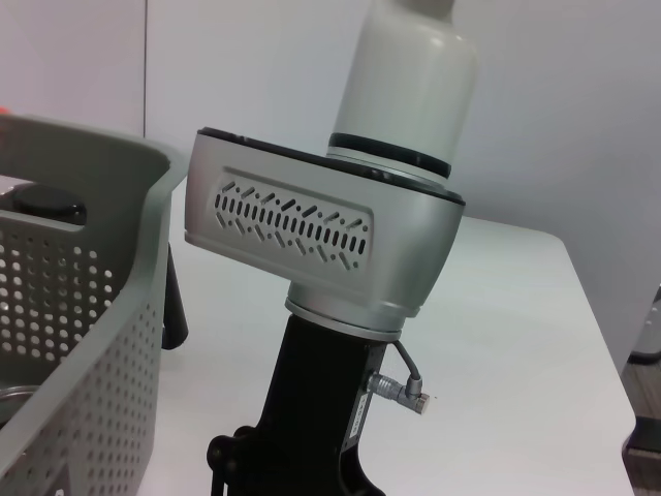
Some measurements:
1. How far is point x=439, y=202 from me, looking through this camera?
19.8 cm
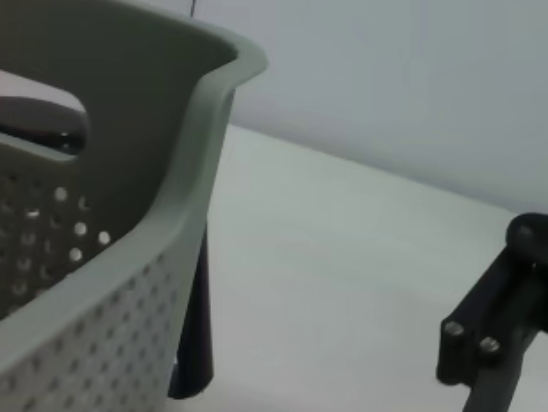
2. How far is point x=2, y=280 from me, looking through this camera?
41.7 cm
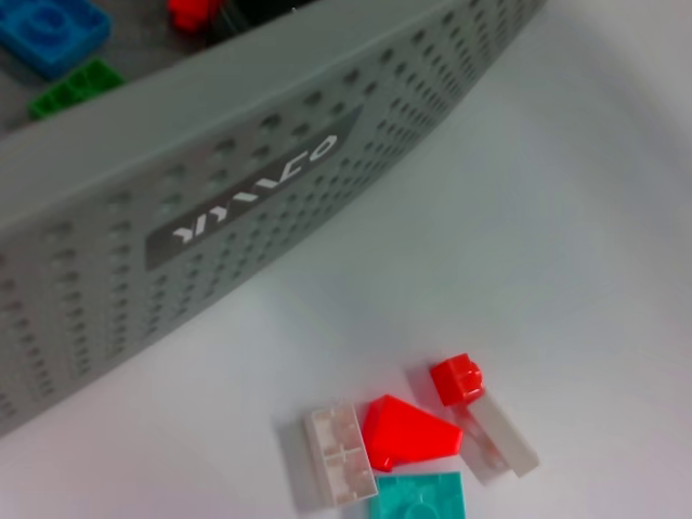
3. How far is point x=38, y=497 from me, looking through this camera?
19.7 cm
